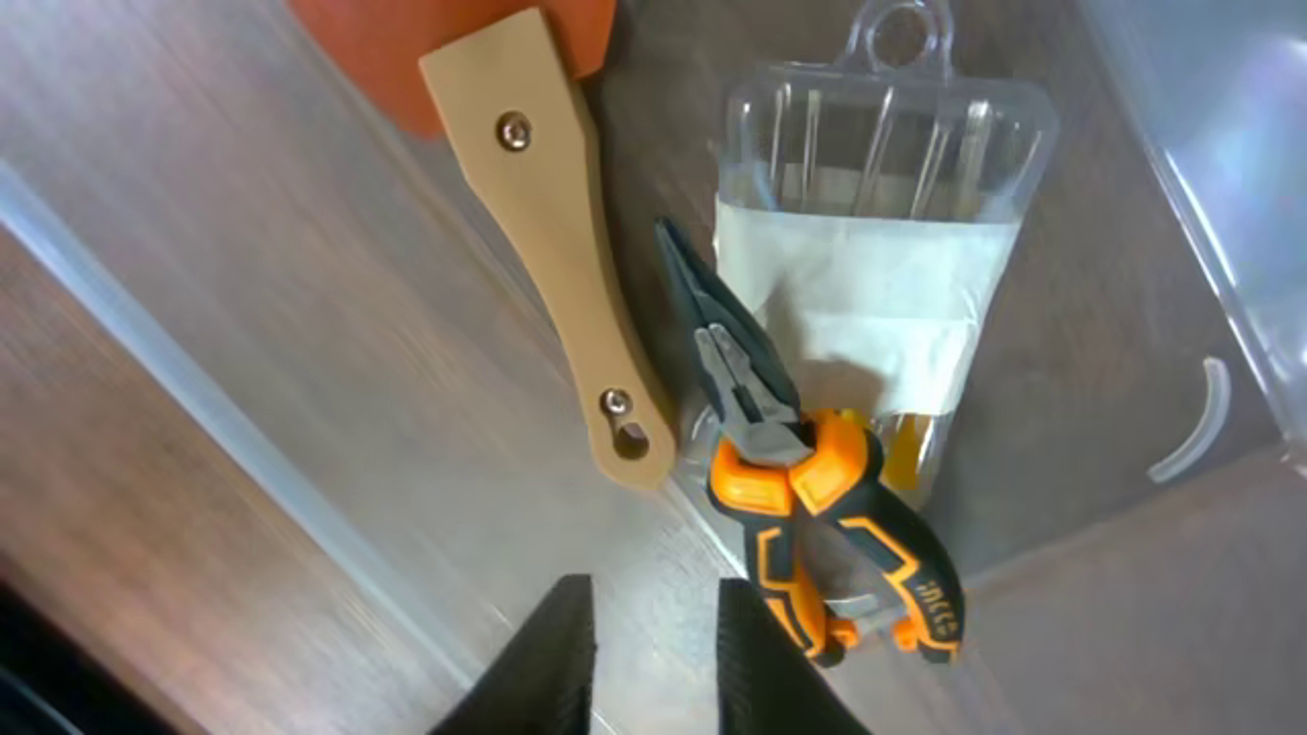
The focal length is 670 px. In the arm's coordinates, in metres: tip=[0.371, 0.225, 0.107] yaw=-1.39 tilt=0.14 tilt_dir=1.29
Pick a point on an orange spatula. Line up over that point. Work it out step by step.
Orange spatula: at (482, 58)
Going straight down, the gripper lands at: (697, 346)
Error right in the image: about -0.055 m
Error up in the image: about 0.079 m
Image right, in the arm's axes = (cos(yaw), sin(yaw)) = (cos(-1.39), sin(-1.39)) = (0.180, -0.984)
Image up, in the arm's axes = (-sin(yaw), cos(yaw)) = (0.984, 0.180)
Move = error right * image right + error up * image up = -0.055 * (0.180, -0.984) + 0.079 * (0.984, 0.180) = (0.068, 0.068) m
Target = tip + move = (0.371, 0.225) + (0.068, 0.068) = (0.439, 0.293) m
Distance to move = sqrt(0.068^2 + 0.068^2) = 0.096 m
Lined up to begin with (within 0.02 m)? 0.096 >= 0.02, so no
